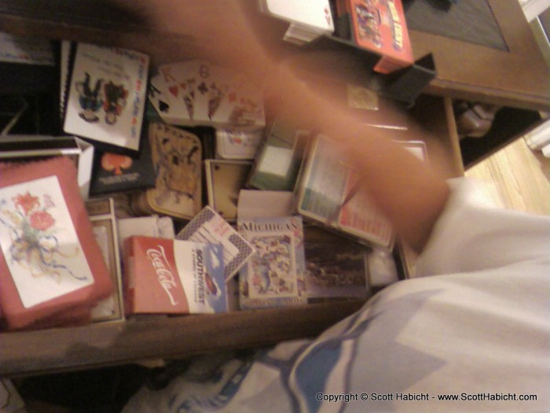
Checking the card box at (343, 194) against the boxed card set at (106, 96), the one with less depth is the boxed card set.
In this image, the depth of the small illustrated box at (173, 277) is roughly 50.7 cm.
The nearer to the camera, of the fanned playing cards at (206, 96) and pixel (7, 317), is pixel (7, 317).
